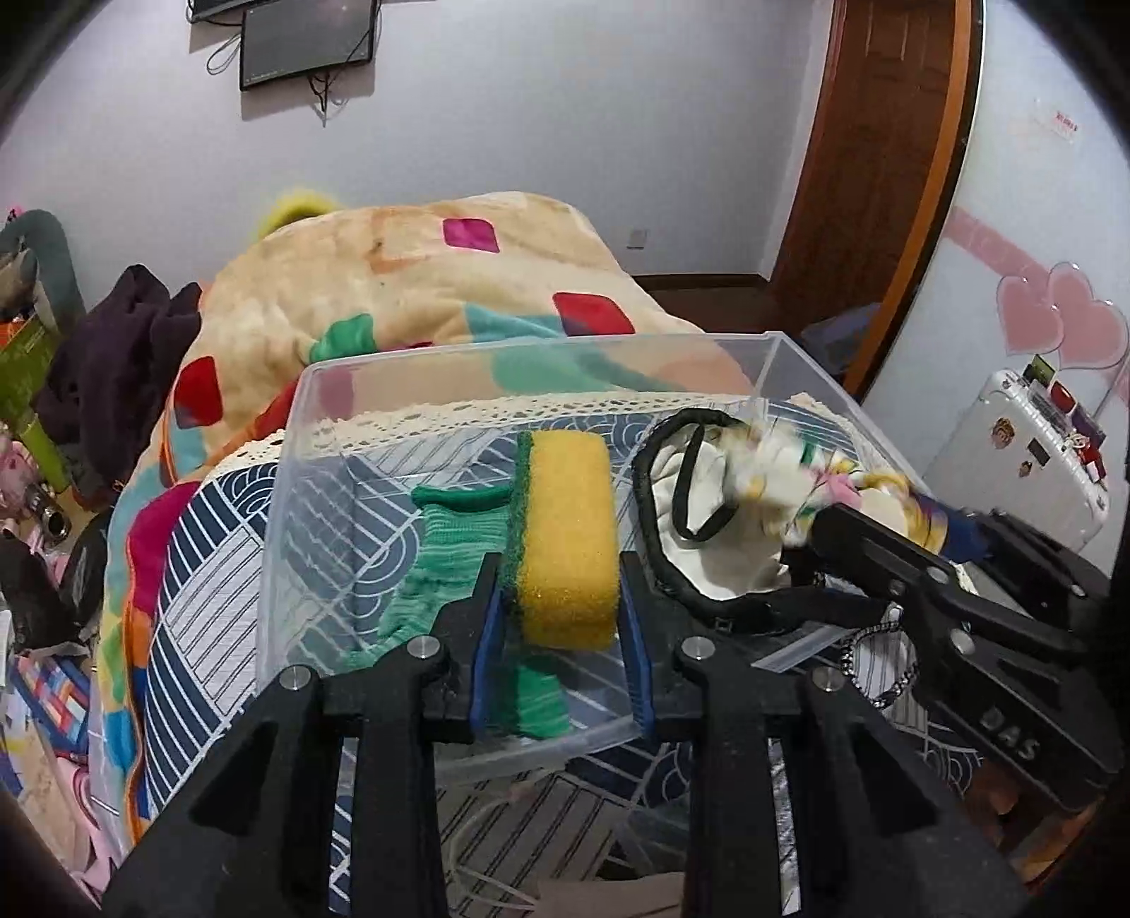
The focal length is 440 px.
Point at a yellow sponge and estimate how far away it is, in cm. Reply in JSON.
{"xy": [563, 559], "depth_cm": 10.3}
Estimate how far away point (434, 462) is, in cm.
22.5
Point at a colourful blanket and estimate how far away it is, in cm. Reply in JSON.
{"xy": [492, 265], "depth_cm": 52.9}
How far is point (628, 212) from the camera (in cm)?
152.0
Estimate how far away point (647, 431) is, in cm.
25.8
